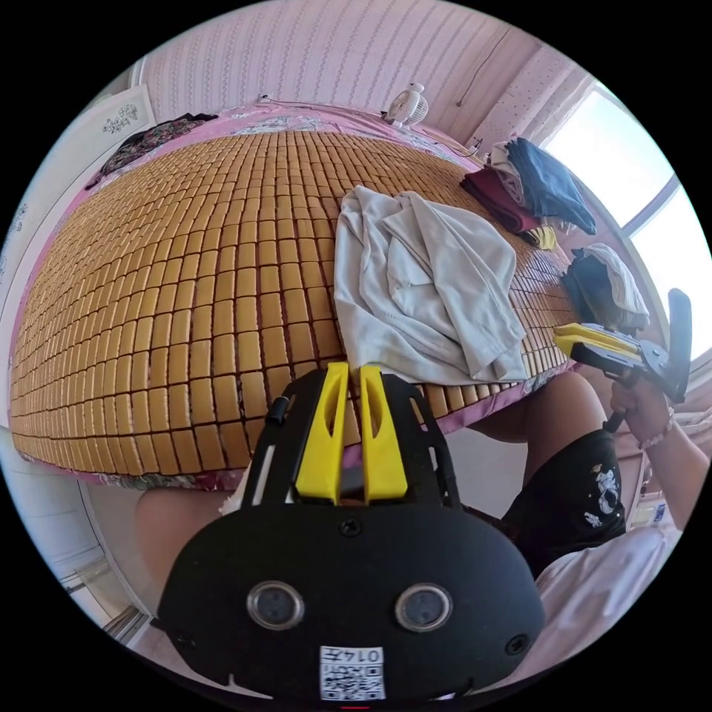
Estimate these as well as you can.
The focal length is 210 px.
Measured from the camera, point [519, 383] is 355 millimetres away.
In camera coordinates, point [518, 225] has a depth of 535 millimetres.
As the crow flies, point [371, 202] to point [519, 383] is 478 millimetres.
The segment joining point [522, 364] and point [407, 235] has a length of 334 millimetres.
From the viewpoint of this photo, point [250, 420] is 223 millimetres away.
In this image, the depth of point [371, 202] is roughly 347 millimetres.
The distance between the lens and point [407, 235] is 323 millimetres.
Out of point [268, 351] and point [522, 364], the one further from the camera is point [522, 364].
